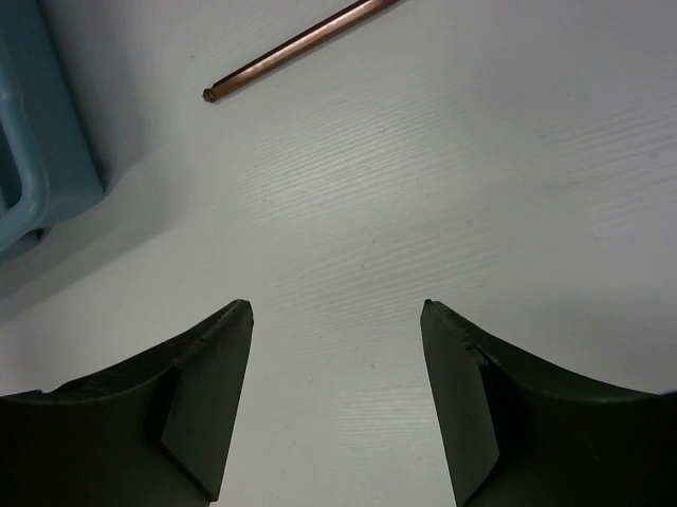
farther from camera (the spot at (505, 301) vs the spot at (183, 35)) = The spot at (183, 35)
direct distance the spot at (54, 45)–the spot at (505, 301) = 464 mm
the spot at (255, 431) distance from lens = 339 mm
